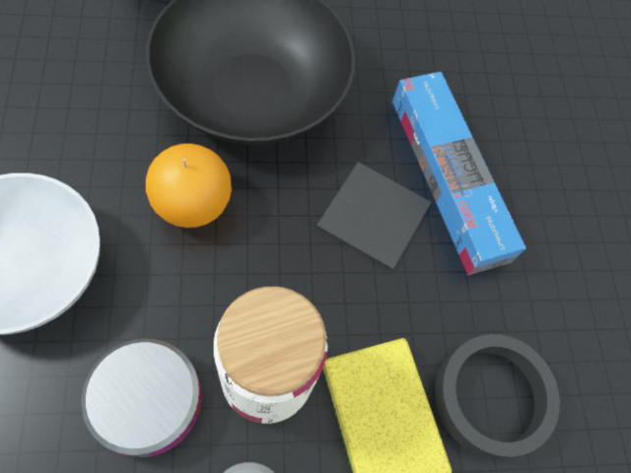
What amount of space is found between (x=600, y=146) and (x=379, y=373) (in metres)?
0.35

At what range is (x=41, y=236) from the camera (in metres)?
0.52

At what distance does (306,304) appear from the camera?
38.6 centimetres

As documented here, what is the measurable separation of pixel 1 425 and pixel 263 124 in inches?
13.37

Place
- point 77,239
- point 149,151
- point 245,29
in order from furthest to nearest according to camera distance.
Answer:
point 245,29, point 149,151, point 77,239

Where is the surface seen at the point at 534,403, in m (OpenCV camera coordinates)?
(0.186, 0.141, 0.509)

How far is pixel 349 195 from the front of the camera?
56.7cm

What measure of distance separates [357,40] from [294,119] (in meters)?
0.13

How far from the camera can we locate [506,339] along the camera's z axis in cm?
50.4

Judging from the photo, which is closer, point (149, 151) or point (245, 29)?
point (149, 151)

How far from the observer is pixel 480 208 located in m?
0.54

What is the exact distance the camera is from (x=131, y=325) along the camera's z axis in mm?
503

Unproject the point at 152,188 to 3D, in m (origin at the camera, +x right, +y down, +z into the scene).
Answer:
(-0.134, -0.039, 0.497)

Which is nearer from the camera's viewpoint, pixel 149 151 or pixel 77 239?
pixel 77 239

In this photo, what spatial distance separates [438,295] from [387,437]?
5.45 inches

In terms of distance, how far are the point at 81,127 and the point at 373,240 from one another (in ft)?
0.97

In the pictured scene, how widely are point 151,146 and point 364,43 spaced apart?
0.25 metres

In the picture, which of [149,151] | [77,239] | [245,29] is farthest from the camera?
[245,29]

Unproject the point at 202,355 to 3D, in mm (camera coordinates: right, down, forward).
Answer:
(-93, 98, 499)

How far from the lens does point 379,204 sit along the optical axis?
1.858 ft

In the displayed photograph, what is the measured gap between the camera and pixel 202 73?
0.60m

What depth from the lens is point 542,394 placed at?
1.625 feet
